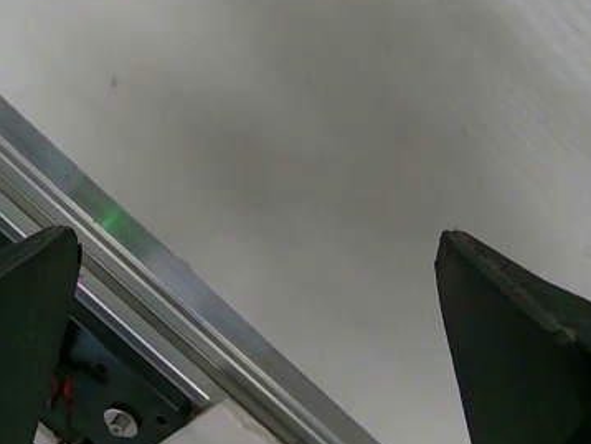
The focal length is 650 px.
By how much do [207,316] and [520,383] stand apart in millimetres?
215

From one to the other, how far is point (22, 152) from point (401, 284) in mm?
177

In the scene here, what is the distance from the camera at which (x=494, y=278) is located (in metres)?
0.112

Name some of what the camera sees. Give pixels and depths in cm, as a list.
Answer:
- metal edge rail (91, 205): 28.9 cm

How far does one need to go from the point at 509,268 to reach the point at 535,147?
0.111m

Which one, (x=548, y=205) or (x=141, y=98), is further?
(x=141, y=98)

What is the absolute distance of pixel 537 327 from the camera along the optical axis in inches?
3.66

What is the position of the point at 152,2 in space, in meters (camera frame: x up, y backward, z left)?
(0.080, -0.228, 0.052)

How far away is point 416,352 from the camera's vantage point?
10.76 inches

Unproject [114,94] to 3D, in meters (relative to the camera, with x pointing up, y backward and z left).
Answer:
(0.051, -0.253, 0.072)

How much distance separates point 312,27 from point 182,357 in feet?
0.601

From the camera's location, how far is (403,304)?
0.864 ft

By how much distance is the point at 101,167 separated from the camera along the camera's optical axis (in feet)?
0.900

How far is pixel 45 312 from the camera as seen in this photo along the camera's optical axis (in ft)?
0.437

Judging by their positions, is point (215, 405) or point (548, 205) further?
point (215, 405)

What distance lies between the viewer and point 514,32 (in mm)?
198

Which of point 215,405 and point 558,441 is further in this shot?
point 215,405

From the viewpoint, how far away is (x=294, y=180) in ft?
0.817
